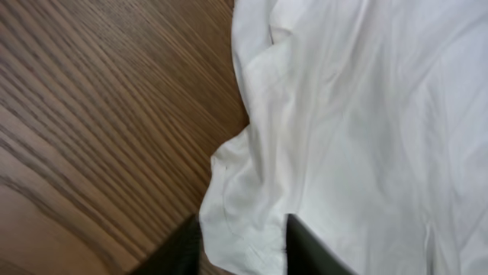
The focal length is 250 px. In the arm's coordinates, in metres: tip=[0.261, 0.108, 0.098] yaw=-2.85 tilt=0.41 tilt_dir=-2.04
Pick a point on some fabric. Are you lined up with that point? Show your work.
Fabric: at (356, 155)
Going straight down, the gripper lands at: (203, 157)
Error right in the picture ≈ 0.155 m
Error up in the picture ≈ -0.007 m
Picture right, in the arm's axes = (cos(yaw), sin(yaw)) = (cos(-2.85), sin(-2.85)) = (-0.958, -0.287)
Picture up, in the arm's axes = (-sin(yaw), cos(yaw)) = (0.287, -0.958)
Move = error right * picture right + error up * picture up = 0.155 * (-0.958, -0.287) + (-0.007) * (0.287, -0.958) = (-0.150, -0.038) m
New position = tip + move = (0.261, 0.108) + (-0.150, -0.038) = (0.111, 0.070) m
Length of the move = sqrt((-0.150)^2 + (-0.038)^2) = 0.155 m
Lined up (within 0.02 m)? 0.155 >= 0.02, so no
